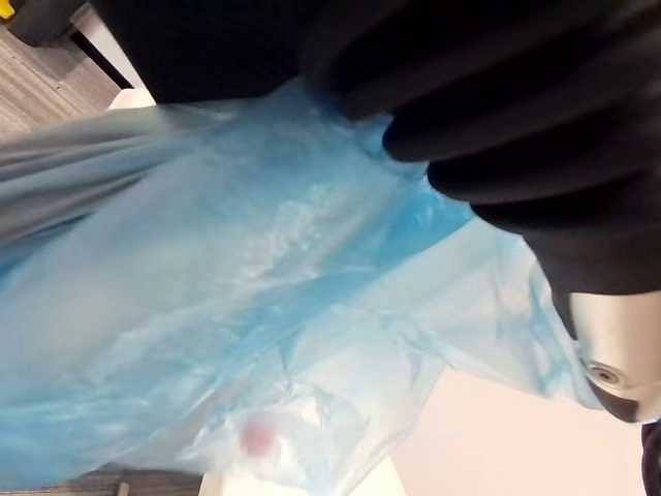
Question: Could you tell me how far apart the spot at pixel (x=643, y=365) and the spot at pixel (x=341, y=210) really are in mm? No need to be exact.
Answer: I get 118 mm.

Question: The spot at pixel (x=643, y=365): more than 240 mm from the lens or not?
Answer: Nope.

Question: Which one is deeper in the image, the spot at pixel (x=187, y=278) or the spot at pixel (x=131, y=174)?
Answer: It's the spot at pixel (x=187, y=278).

Question: Estimate how far from the lens the spot at pixel (x=229, y=228) is. I need it in mm. No need to be exact.
Answer: The camera is 136 mm from the spot at pixel (x=229, y=228).

Question: What's the z-distance of the spot at pixel (x=350, y=172) from the camera in mm? No need to be exact.
Answer: It's roughly 108 mm from the lens.

Question: Work out how far the spot at pixel (x=341, y=210) is from the camera's viewpoint. I need it in mm. No need to be exact.
Answer: It's about 131 mm away.

Question: depth of the spot at pixel (x=81, y=138)
I need it in mm. No need to be exact.
Answer: About 105 mm.

